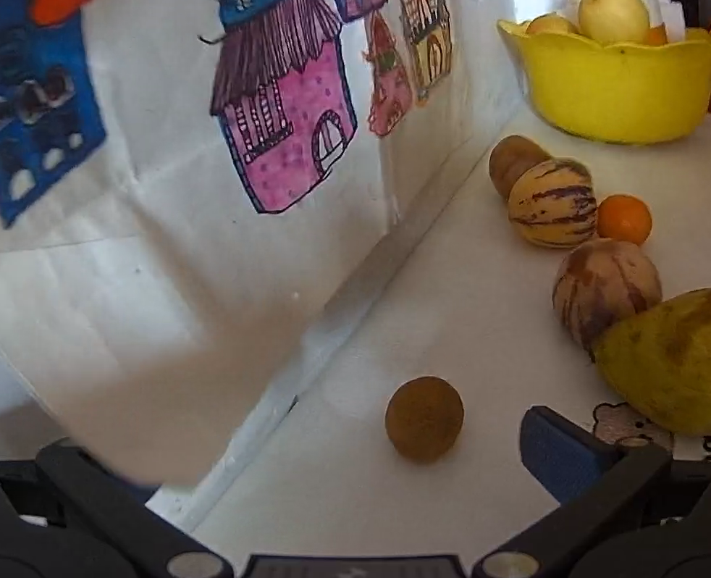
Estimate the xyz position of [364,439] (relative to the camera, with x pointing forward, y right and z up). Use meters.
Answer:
(0.191, 0.003, -0.055)

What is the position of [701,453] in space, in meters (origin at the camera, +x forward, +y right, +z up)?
(0.157, 0.124, -0.060)

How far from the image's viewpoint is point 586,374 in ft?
0.668

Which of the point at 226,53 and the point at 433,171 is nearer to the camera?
the point at 226,53

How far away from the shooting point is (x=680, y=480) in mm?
82

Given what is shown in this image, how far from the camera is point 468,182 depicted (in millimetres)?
367

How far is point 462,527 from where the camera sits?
0.154 meters

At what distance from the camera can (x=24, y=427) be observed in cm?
10.9

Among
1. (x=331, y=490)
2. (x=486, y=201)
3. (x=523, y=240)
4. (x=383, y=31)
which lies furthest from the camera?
(x=486, y=201)

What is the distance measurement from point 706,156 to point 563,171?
0.218m

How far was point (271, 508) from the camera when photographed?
0.168 metres

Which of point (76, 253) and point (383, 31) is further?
point (383, 31)

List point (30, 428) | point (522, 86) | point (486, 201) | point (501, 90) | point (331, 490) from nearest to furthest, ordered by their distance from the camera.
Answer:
point (30, 428), point (331, 490), point (486, 201), point (501, 90), point (522, 86)

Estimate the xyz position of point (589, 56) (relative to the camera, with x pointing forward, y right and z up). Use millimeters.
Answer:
(352, 177, 175)

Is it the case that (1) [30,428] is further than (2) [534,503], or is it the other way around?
(2) [534,503]

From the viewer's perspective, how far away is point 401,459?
18.1 cm

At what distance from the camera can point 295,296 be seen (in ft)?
0.611

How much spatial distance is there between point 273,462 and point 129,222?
0.101 metres

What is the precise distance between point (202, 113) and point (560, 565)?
0.475 ft

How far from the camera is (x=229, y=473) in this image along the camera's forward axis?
178 millimetres

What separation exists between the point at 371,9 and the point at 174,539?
0.734 feet

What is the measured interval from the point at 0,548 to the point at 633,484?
0.323 feet

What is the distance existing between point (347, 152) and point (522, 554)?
182 mm
